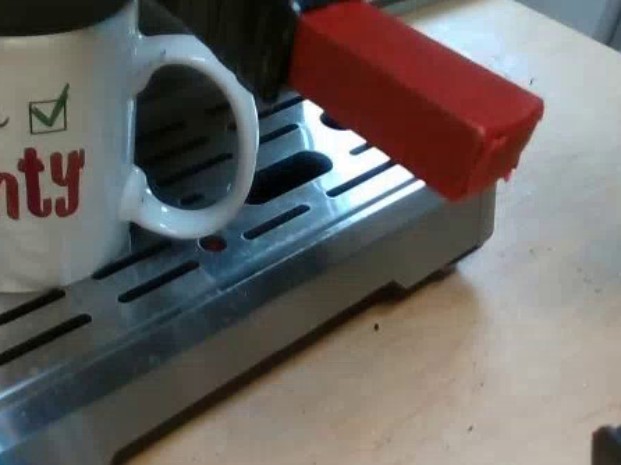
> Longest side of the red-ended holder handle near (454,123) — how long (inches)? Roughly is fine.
2 in.
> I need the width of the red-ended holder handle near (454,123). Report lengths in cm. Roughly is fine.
2 cm.
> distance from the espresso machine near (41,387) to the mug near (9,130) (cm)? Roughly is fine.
8 cm.
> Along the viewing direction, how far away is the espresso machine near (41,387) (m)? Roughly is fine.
0.26 m.
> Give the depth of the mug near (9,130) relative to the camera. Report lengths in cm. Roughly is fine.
25 cm.
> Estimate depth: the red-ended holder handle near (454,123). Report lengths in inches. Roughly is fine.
6 in.
